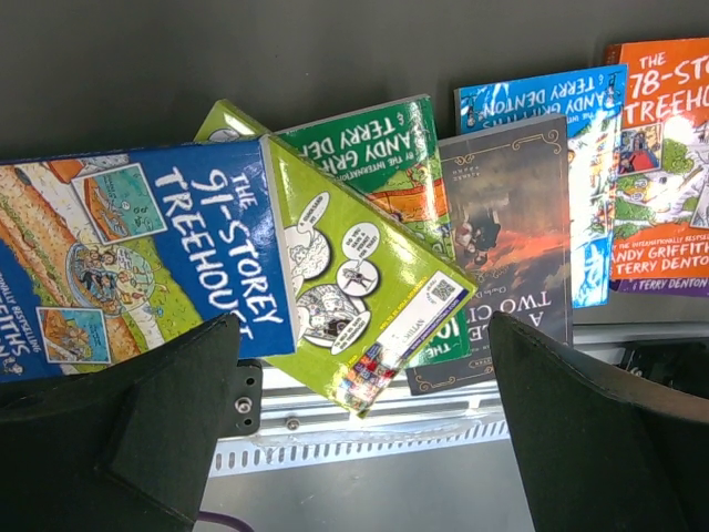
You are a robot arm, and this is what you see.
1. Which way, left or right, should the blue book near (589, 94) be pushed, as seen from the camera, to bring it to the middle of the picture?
left
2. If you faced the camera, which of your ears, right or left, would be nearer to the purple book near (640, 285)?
left
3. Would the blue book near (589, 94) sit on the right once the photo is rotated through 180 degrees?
no
